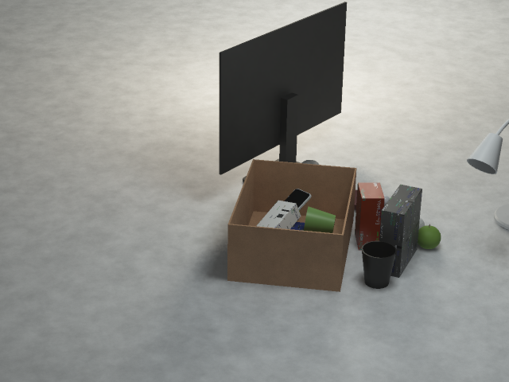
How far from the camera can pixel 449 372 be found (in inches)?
107.15

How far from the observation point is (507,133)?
12.986 ft

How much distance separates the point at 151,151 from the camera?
3786 mm

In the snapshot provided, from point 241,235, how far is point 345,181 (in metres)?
0.46

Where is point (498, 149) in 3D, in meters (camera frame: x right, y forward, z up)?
(0.635, 3.020, 0.109)

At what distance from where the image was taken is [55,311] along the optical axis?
9.615ft

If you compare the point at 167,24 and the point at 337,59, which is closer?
the point at 337,59

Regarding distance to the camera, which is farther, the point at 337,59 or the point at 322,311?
the point at 337,59

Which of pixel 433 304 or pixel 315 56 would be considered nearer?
pixel 433 304

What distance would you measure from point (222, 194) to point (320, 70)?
49.7cm

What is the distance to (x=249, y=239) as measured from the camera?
3.01m

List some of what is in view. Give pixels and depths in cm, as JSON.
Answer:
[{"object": "box", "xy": [281, 216], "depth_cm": 308.6}]

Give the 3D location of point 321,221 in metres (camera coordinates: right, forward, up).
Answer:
(0.181, 3.118, -0.082)

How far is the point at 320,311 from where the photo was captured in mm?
2948

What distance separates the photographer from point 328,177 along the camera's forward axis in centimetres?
333.2

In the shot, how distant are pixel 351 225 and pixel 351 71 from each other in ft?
4.17

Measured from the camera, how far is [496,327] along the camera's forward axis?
9.498 feet

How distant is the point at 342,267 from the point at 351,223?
306 mm
